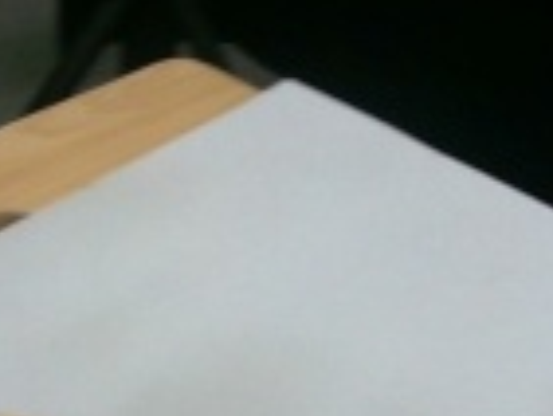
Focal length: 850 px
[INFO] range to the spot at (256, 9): 1460 millimetres
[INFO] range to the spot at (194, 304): 422 millimetres
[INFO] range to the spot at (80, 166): 531 millimetres
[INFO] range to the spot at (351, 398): 387 millimetres
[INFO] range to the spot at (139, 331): 400 millimetres
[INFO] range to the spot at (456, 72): 1223 millimetres
